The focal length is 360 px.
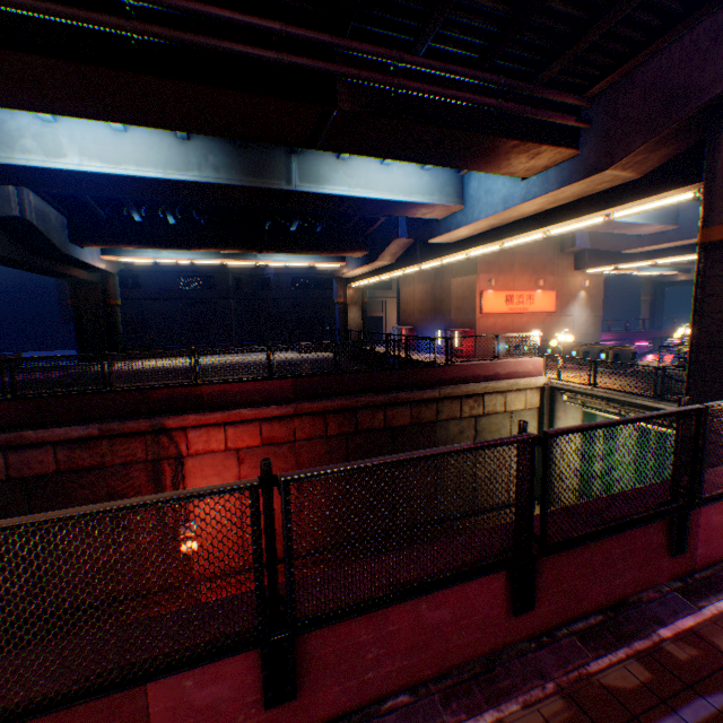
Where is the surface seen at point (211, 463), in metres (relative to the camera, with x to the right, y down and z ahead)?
(-5.20, 3.55, 12.56)

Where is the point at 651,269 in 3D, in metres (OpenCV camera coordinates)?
(35.17, -11.17, 43.88)

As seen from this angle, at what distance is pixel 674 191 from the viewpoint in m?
9.48

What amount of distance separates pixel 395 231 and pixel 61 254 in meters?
18.5

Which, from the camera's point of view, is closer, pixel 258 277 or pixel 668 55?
pixel 668 55

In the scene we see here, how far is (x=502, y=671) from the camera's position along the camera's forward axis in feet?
10.9

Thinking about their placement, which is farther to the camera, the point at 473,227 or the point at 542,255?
the point at 542,255

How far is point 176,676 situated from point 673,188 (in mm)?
13472

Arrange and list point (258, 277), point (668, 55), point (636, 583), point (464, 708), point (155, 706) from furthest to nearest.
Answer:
point (258, 277), point (668, 55), point (636, 583), point (464, 708), point (155, 706)

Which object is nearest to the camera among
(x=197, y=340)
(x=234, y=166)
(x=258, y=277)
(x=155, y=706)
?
(x=155, y=706)

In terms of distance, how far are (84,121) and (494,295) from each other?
23.0 meters

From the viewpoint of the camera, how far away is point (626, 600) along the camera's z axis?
409 cm

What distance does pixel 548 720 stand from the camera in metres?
2.96

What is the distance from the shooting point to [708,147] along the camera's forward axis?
26.2 ft

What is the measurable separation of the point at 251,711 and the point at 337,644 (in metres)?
0.75

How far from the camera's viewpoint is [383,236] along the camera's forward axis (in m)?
23.2

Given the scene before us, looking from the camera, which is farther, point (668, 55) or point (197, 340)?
point (197, 340)

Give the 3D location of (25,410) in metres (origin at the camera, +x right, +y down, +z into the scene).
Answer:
(-9.99, 1.46, 10.75)

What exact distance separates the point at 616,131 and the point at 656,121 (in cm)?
98

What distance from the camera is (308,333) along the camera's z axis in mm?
49656

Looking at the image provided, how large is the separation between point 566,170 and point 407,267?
43.4 ft

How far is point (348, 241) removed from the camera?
993 inches

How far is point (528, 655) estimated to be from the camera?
3469 mm
